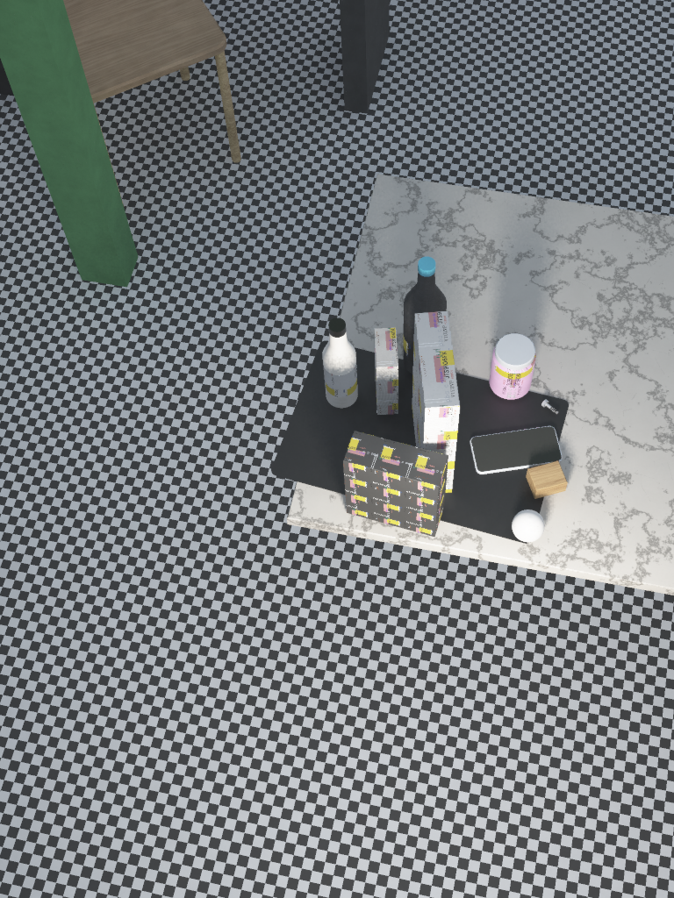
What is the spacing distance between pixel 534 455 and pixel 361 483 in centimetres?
35.5

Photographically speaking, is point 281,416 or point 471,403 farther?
point 281,416

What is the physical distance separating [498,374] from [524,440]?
131 mm

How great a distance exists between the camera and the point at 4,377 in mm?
3386

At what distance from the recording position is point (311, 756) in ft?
9.381

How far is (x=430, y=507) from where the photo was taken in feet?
6.867

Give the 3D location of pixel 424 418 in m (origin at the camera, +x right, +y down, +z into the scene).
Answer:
(0.140, -0.049, 2.002)

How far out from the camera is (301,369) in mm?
3361

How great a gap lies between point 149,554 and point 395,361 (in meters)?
1.179

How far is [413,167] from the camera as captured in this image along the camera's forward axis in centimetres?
368.4

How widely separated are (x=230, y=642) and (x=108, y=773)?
412mm

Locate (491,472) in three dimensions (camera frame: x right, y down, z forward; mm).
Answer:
(277, 42, 2243)

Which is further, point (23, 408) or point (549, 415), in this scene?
point (23, 408)

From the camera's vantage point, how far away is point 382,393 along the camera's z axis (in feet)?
7.370

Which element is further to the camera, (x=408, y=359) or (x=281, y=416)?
(x=281, y=416)

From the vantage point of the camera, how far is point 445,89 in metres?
3.827

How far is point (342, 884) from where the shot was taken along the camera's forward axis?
272.2cm
